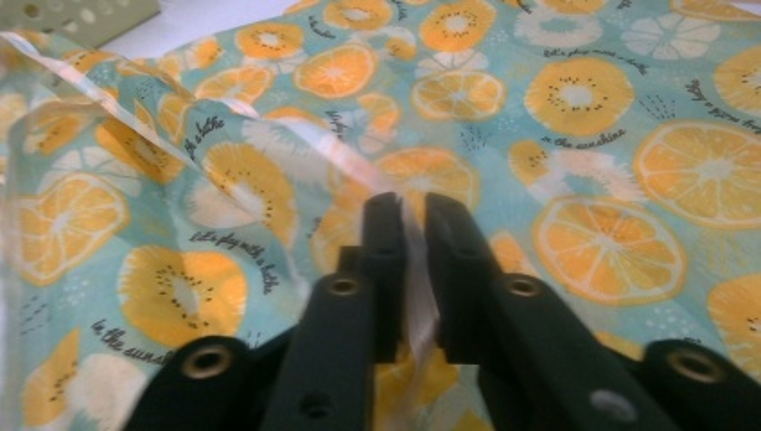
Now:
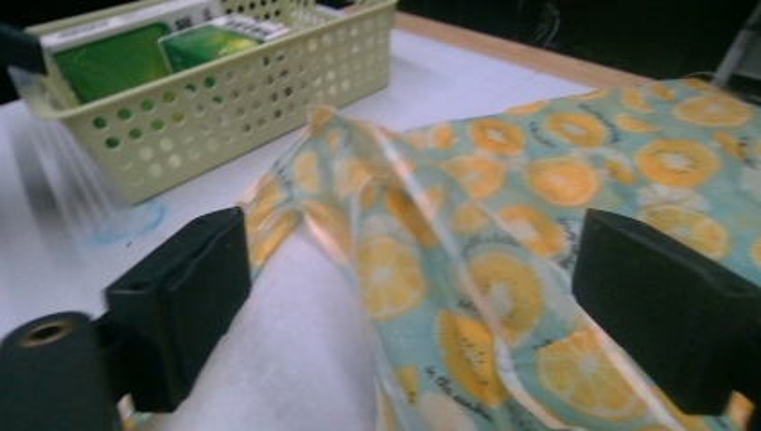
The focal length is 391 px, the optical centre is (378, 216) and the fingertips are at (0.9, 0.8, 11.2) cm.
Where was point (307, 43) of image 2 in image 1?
out of view
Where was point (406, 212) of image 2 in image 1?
[129, 141]
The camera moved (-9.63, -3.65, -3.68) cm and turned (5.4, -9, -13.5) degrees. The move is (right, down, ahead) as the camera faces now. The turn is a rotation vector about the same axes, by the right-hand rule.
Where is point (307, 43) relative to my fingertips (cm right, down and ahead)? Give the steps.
Match in image 1: out of view, so can't triangulate
Depth: about 31.1 cm
Right of the camera = (x - centre x) * depth / focal length = (307 - 378) * 31.1 / 391 = -5.6 cm
Down from the camera = (y - centre y) * depth / focal length = (43 - 216) * 31.1 / 391 = -13.8 cm
From the fingertips = (right, down, depth) - fingertips = (-5.6, -13.8, 31.1) - (0.9, 0.8, 11.2) = (-6.5, -14.6, 19.9) cm
Would closing now pinch that exact spot? no
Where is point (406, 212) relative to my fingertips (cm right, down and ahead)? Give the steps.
Match in image 1: (129, 141)
Lens distortion: small
Without the rotation = (129, 141) rotated by (-5.4, 9, 13.5) degrees = (229, 139)
Disparity in x = 229 - 406 = -177 px
Pixels from centre = 229 - 378 = -149 px
Depth = (focal length * move right - pixels from centre * move ahead) / disparity = (391 * (-9.63) - (-149) * (-3.68)) / (-177) = (-3765.33 - 548.32) / (-177) = -4313.65 / (-177) = 24.4 cm
Right of the camera = (x - centre x) * depth / focal length = (406 - 378) * 24.4 / 391 = 1.7 cm
Down from the camera = (y - centre y) * depth / focal length = (212 - 216) * 24.4 / 391 = -0.2 cm
From the fingertips = (right, down, depth) - fingertips = (1.7, -0.2, 24.4) - (0.9, 0.8, 11.2) = (0.8, -1.0, 13.2) cm
Would closing now pinch that exact spot? no
